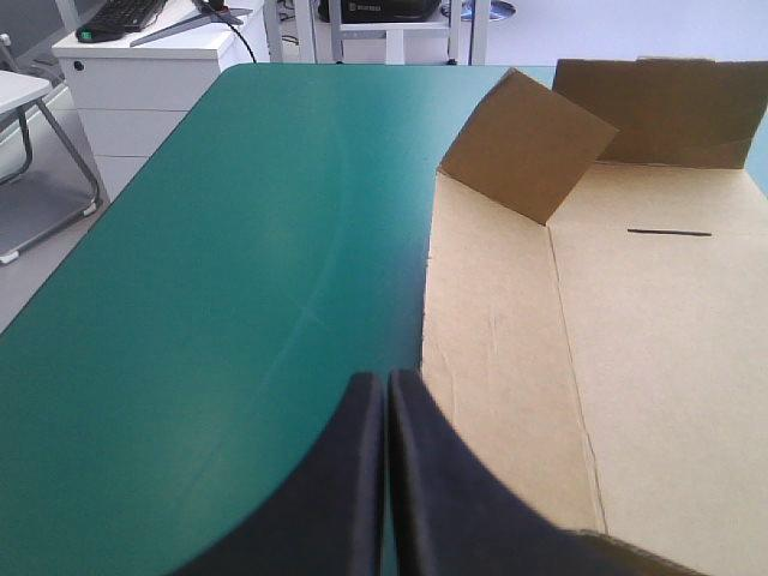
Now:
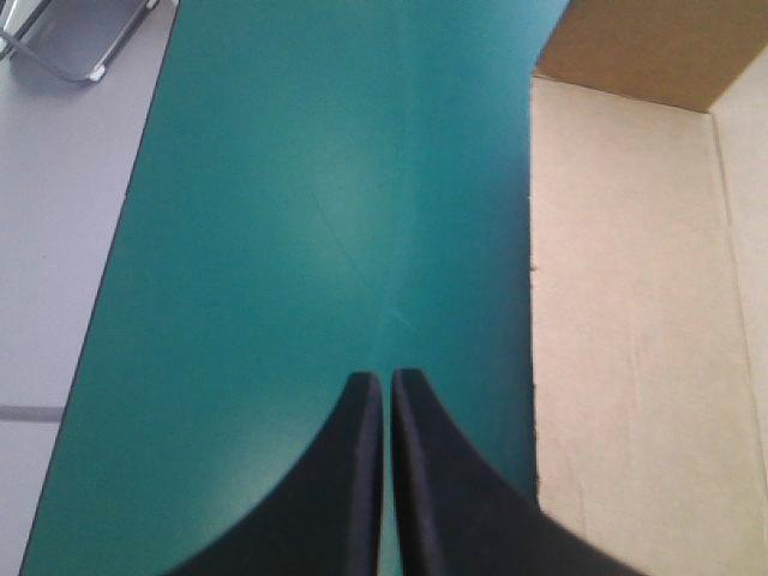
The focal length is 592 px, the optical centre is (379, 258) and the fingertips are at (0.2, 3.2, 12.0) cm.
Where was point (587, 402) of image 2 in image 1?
[459, 334]
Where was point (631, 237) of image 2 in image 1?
[494, 264]
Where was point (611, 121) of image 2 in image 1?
[484, 208]
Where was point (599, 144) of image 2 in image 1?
[476, 215]
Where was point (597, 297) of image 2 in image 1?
[470, 285]
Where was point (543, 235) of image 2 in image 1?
[437, 244]
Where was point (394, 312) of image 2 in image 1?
[313, 317]
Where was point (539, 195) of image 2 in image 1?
[436, 224]
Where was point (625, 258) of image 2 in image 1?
[490, 272]
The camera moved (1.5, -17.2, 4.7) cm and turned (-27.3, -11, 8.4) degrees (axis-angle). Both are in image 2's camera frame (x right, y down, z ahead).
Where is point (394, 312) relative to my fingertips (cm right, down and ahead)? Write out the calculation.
Match in image 1: (313, 317)
Lens distortion: small
With the camera's turn undone = (313, 317) rotated by (27.3, 11, -8.4) degrees = (416, 25)
Shift in y = 25 - 312 = -287 px
Pixels from centre = 25 - 258 = -233 px
Depth = (focal length · move down - pixels from centre · move ahead) / shift = (592 · (-17.2) - (-233) · 4.7) / (-287) = (-10182.4 - (-1095.1)) / (-287) = -9087.3 / (-287) = 31.7 cm
Right of the camera = (x - centre x) · depth / focal length = (394 - 379) · 31.7 / 592 = 0.8 cm
Down from the camera = (y - centre y) · depth / focal length = (312 - 258) · 31.7 / 592 = 2.9 cm
Offset = (right, down, depth) - fingertips = (0.8, 2.9, 31.7) - (0.2, 3.2, 12.0) = (0.6, -0.3, 19.7) cm
Would the fingertips close on that exact spot? no
